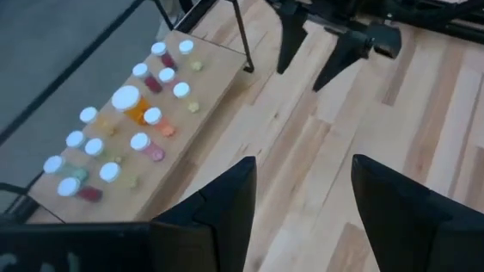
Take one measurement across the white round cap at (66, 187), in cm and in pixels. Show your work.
Physical size ≈ 3.1 cm
Edges: (58, 187), (79, 187)
Size in the image = 79 - 58 = 21 px
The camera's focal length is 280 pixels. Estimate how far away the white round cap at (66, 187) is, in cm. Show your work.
Distance from the camera = focal length × physical size / size in the image = 280 × 3.1 / 21 = 41.3 cm
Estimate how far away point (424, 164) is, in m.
0.460
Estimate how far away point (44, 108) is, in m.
1.671
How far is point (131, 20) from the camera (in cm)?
195.8
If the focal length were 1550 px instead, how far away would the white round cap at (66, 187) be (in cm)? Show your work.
Distance from the camera = focal length × physical size / size in the image = 1550 × 3.1 / 21 = 228.8 cm
